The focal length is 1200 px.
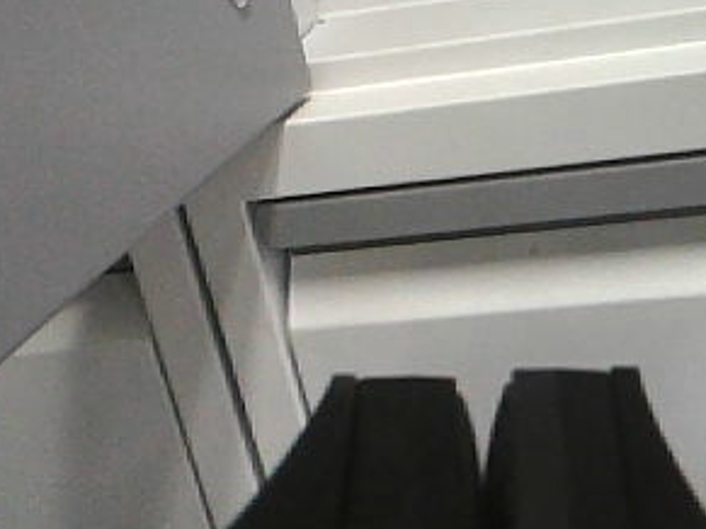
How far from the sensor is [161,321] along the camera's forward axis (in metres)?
0.391

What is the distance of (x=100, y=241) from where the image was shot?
0.873 feet

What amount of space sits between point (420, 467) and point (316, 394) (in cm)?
28.6

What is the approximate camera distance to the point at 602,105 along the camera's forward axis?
1.076ft

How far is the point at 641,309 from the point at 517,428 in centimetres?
25.5

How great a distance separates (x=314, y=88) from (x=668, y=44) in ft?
0.356

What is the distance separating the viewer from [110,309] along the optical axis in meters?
0.397

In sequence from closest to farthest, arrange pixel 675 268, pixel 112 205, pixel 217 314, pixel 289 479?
1. pixel 289 479
2. pixel 112 205
3. pixel 675 268
4. pixel 217 314

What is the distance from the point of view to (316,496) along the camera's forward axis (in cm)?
9.6

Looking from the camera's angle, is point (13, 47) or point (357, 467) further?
point (13, 47)

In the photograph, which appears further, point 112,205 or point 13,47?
point 112,205

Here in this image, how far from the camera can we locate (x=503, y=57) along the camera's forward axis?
1.155 ft

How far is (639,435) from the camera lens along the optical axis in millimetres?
105

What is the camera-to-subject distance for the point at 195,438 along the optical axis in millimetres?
410

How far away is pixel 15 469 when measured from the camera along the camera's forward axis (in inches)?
17.06

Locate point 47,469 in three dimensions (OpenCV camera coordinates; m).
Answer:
(-0.102, 0.068, 0.430)

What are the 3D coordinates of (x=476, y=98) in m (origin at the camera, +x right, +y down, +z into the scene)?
(0.035, -0.047, 0.337)

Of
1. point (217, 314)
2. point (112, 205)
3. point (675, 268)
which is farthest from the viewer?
point (217, 314)

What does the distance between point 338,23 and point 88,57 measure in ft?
0.533

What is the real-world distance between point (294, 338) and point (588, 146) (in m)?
0.113

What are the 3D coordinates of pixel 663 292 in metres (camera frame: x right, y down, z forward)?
(0.092, 0.009, 0.350)

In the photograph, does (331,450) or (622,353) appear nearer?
(331,450)

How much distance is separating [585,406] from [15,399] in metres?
0.338
